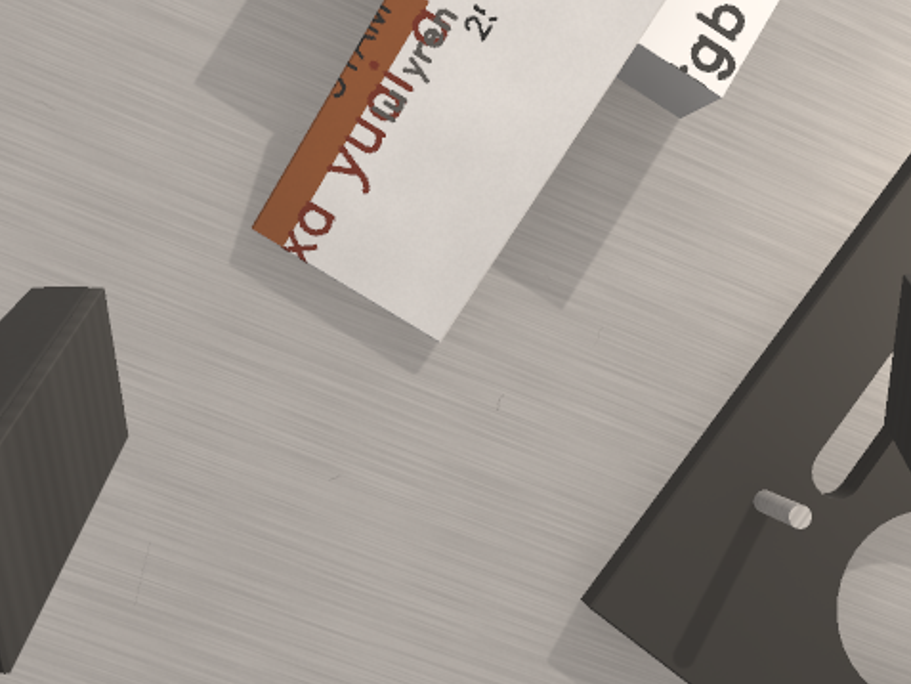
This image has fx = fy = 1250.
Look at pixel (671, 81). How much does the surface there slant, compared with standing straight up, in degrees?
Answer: 0 degrees
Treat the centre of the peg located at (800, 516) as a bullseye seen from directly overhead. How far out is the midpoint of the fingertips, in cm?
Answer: 8.5 cm
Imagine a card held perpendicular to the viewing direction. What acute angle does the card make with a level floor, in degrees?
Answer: 7 degrees
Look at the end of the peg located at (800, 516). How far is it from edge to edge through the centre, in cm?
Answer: 0.5 cm
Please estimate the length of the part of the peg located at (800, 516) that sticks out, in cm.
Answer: 2.0 cm
